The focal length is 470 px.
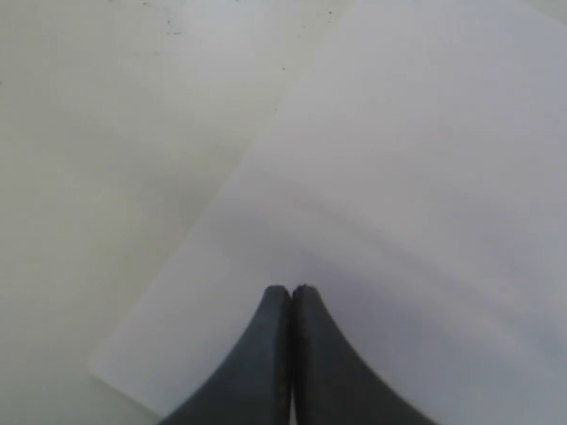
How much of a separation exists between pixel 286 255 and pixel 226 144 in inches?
1.67

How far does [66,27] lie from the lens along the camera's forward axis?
16.2cm

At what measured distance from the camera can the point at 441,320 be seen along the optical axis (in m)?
0.141

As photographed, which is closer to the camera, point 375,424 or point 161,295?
point 375,424

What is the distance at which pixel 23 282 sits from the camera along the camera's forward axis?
0.410 feet

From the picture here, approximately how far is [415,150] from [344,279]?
0.185ft

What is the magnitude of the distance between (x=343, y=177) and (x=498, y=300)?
0.061m

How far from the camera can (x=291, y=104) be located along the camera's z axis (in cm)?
16.6

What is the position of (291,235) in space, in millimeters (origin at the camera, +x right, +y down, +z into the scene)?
(3, 7, 145)

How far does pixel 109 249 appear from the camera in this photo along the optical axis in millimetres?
133

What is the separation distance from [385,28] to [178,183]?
0.356 feet

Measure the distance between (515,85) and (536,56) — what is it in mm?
22

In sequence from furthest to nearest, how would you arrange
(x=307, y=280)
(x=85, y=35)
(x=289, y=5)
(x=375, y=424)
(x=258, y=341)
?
(x=289, y=5) > (x=85, y=35) > (x=307, y=280) > (x=258, y=341) > (x=375, y=424)

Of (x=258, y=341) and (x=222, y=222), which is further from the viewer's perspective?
(x=222, y=222)

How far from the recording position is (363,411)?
68mm

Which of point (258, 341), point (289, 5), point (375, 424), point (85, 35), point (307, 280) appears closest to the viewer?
point (375, 424)

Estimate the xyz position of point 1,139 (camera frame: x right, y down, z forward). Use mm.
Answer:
(-84, -22, 141)

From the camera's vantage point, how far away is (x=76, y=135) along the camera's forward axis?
0.146 m

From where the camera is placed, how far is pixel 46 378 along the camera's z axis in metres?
0.117

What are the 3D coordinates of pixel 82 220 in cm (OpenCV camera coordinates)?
(-5.8, 0.2, 13.5)

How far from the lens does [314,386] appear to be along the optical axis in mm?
75

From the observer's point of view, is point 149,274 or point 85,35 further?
point 85,35

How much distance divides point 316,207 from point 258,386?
8.3cm
